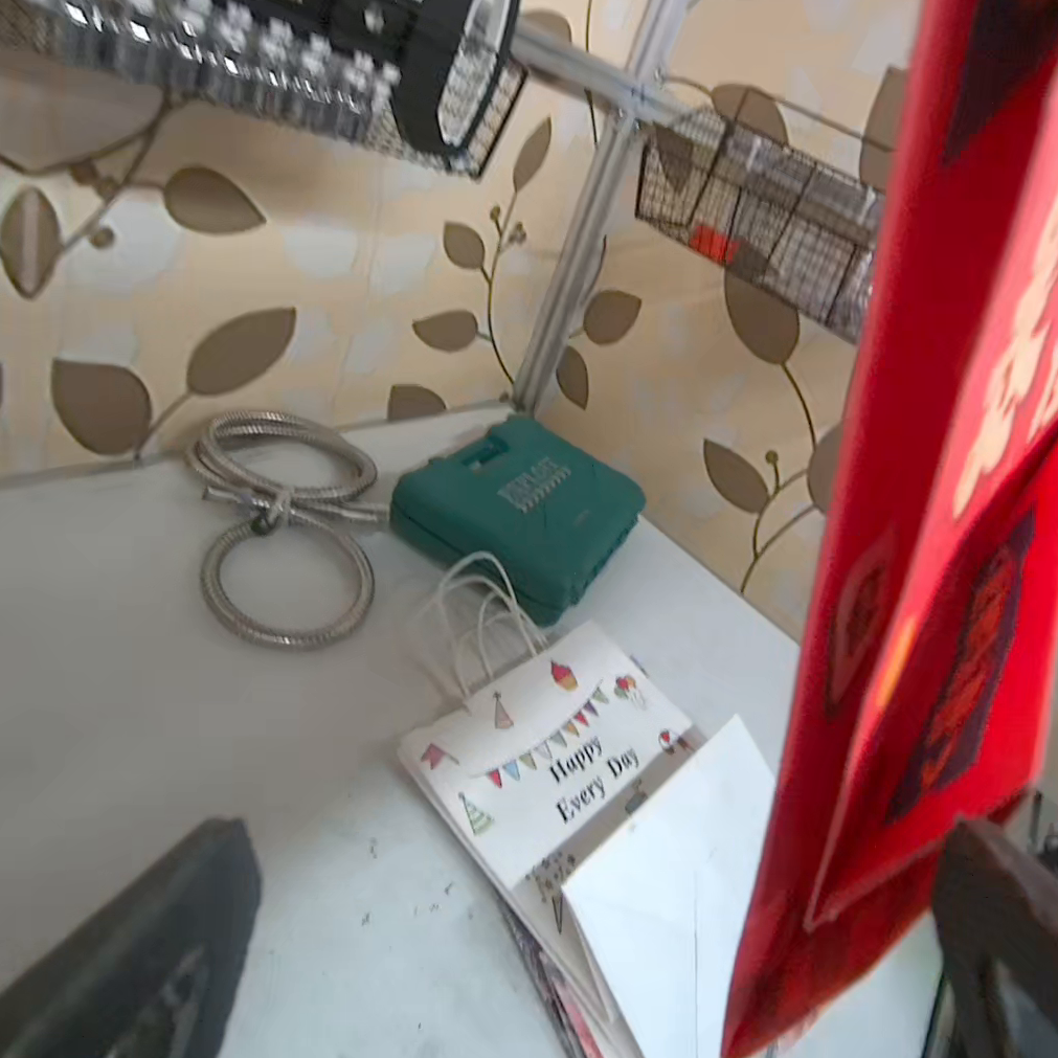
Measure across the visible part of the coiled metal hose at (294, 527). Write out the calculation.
True size ≈ 13.5 cm
Edges: (220, 536), (387, 518)
Size in pixels = √((387 - 220)² + (536 - 518)²) = 168 px
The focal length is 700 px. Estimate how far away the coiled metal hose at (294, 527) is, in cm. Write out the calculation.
Distance = focal length × true size / size in pixels = 700 × 13.5 / 168 = 56.2 cm
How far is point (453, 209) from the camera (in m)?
0.76
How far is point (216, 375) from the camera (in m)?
0.65
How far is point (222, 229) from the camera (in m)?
0.59
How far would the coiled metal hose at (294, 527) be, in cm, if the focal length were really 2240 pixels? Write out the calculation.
Distance = focal length × true size / size in pixels = 2240 × 13.5 / 168 = 180.0 cm
